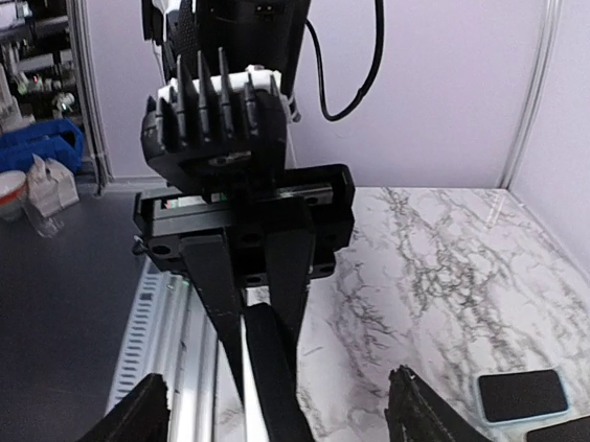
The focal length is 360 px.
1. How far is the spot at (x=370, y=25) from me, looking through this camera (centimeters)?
64.0
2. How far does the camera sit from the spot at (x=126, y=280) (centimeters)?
52.2
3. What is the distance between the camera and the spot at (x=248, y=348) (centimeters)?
11.9
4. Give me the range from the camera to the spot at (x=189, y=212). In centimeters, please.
15.0
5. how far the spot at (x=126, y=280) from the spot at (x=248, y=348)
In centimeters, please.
47.7
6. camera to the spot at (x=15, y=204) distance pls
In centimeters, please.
58.4
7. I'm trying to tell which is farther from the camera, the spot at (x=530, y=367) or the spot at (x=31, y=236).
spot at (x=31, y=236)
